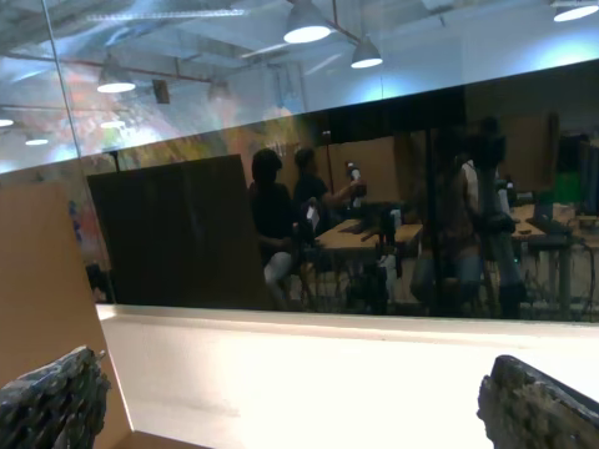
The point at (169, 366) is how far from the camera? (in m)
1.070 m
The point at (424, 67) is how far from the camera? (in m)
0.710 m
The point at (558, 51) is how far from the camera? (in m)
0.625 m
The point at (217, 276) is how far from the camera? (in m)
1.048 m
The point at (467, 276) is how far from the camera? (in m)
0.768 m
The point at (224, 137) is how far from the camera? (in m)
0.928 m
